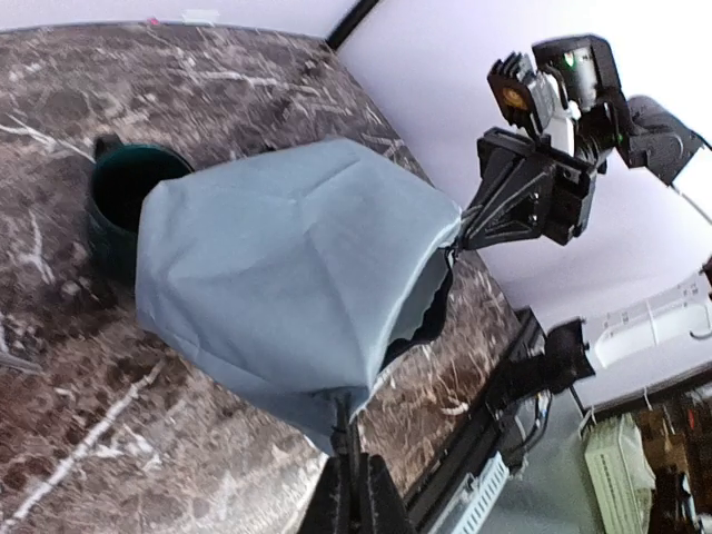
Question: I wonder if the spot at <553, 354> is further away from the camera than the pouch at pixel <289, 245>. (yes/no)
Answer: Yes.

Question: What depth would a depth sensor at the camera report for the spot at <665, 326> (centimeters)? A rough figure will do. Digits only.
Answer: 36

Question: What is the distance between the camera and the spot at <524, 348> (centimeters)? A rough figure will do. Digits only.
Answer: 62

